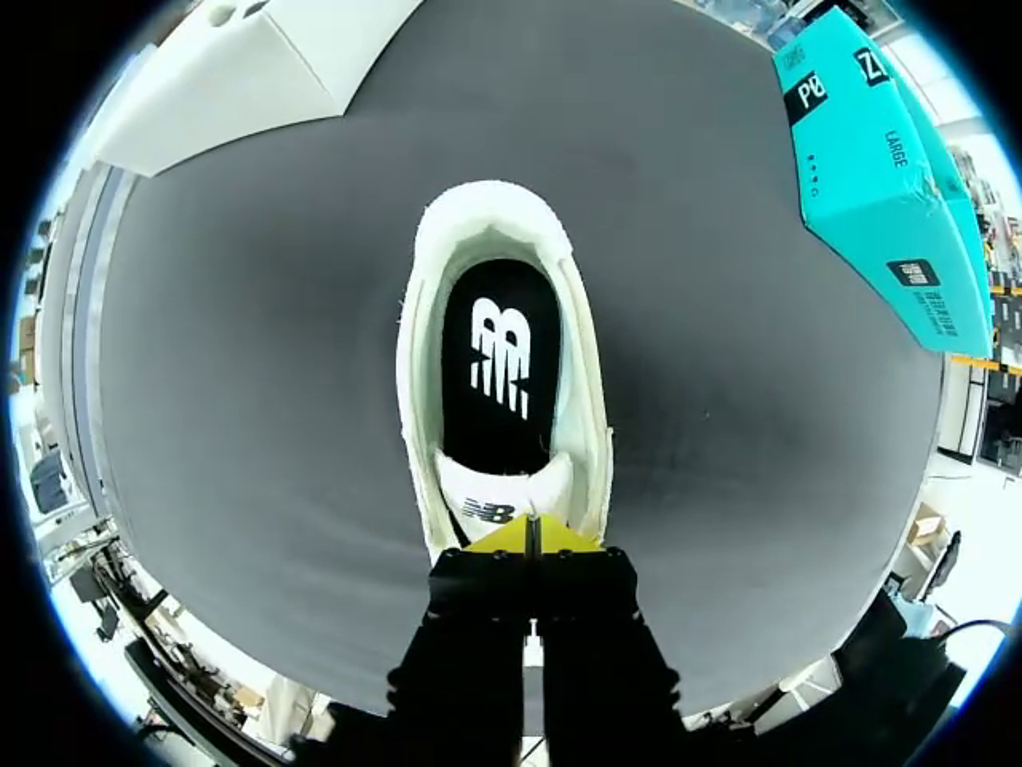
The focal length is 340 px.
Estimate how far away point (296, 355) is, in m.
0.191
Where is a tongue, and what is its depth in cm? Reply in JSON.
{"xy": [484, 502], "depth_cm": 11.7}
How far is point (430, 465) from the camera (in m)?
0.124
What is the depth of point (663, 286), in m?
0.204
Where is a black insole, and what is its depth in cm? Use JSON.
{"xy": [502, 318], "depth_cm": 15.9}
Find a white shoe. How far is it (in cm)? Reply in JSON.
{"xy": [505, 432], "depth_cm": 16.7}
